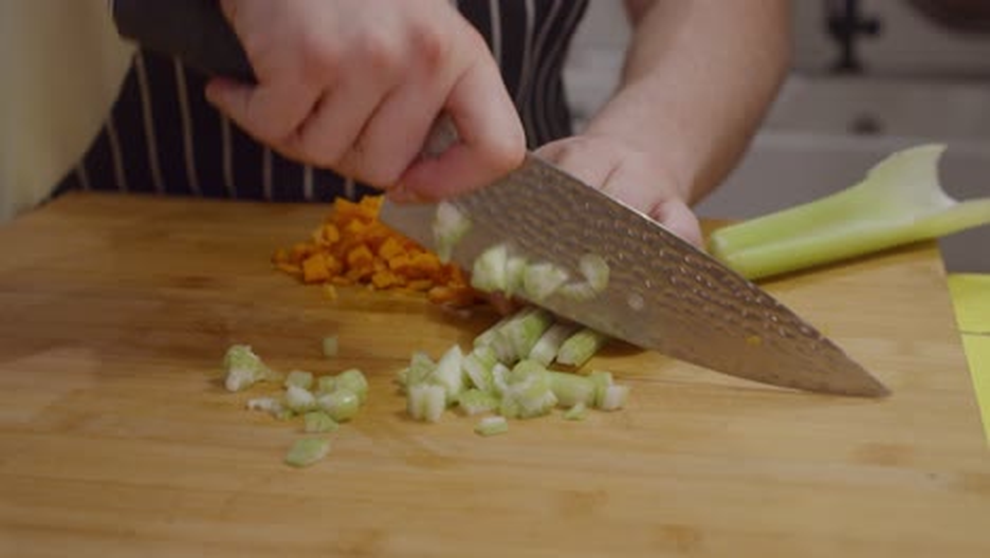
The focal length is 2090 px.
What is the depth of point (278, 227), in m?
0.996
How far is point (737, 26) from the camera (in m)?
1.042
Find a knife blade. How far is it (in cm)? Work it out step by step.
Position in the image: (644, 282)
Opposite edges: (386, 201), (885, 392)
Size in pixels = √((885 - 386)² + (392 - 201)²) = 534 px
True size ≈ 20.7 cm
Depth = focal length × true size / size in pixels = 2090 × 20.7 / 534 = 81.0 cm
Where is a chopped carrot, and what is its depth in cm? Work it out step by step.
Position in the image: (371, 256)
Opposite edges: (280, 248), (477, 294)
Size in pixels = √((477 - 280)² + (294 - 248)²) = 202 px
True size ≈ 8.9 cm
Depth = focal length × true size / size in pixels = 2090 × 8.9 / 202 = 92.1 cm
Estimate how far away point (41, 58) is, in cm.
101.5
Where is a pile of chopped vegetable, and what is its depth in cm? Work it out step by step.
Position in the image: (512, 375)
Opposite edges: (400, 387), (627, 387)
Size in pixels = 627 - 400 = 227 px
True size ≈ 8.5 cm
Depth = focal length × true size / size in pixels = 2090 × 8.5 / 227 = 78.3 cm
